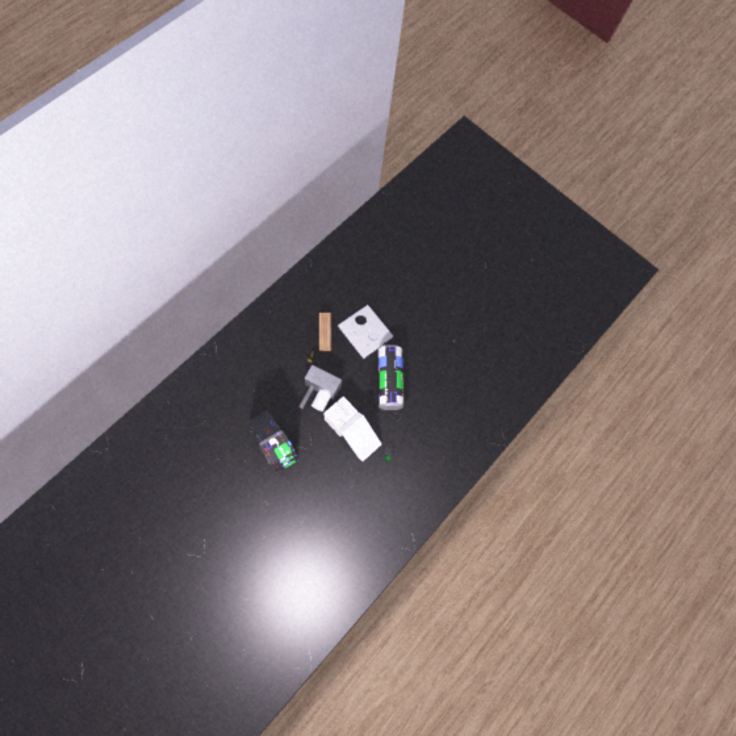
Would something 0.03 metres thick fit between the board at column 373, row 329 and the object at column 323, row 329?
No.
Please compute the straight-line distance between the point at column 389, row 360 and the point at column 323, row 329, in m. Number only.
0.16
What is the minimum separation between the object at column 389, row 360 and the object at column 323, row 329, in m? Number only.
0.10
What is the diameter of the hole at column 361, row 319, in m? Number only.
0.03
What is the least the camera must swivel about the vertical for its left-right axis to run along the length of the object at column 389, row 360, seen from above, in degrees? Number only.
90
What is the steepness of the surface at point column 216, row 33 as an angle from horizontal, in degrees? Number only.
90
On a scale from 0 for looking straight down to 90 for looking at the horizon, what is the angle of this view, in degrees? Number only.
18
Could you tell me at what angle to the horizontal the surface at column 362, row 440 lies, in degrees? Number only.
46
